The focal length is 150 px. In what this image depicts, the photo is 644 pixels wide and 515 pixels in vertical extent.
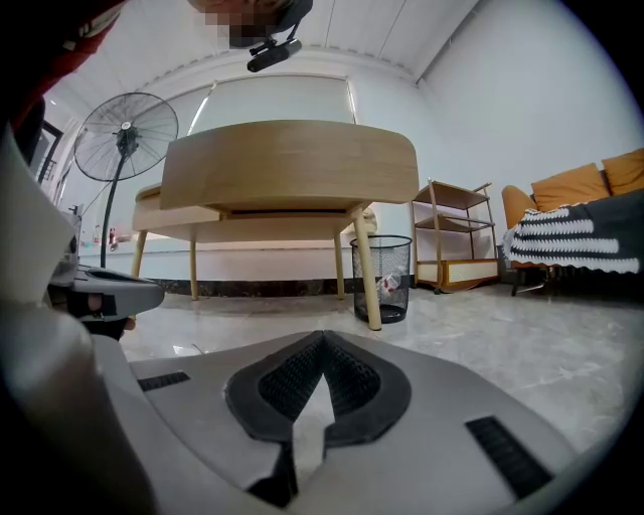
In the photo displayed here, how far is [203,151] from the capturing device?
0.16 metres

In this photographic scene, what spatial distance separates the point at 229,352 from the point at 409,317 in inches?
22.32

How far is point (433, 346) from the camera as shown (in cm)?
27.5

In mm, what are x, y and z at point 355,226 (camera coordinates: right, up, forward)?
(94, 91, 455)

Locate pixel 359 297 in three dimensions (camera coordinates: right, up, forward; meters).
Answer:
(0.124, -0.145, 0.523)

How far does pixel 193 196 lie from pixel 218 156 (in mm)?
68

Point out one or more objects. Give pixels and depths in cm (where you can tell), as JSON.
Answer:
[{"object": "wire waste basket", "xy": [382, 278]}, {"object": "small shelf cart", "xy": [454, 236], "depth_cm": 110.0}]

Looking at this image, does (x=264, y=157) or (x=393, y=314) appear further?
(x=393, y=314)

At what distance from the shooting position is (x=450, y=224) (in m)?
0.87

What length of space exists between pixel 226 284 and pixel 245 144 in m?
0.91

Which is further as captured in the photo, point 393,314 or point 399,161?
point 393,314

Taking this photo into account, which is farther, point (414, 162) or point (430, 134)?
point (430, 134)

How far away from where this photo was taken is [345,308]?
0.64 meters

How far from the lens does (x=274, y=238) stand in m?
0.72

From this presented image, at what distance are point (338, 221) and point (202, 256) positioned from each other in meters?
0.92

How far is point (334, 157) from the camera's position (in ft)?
0.61

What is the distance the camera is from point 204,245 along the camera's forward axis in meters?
0.83

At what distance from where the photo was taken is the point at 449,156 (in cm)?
118.9
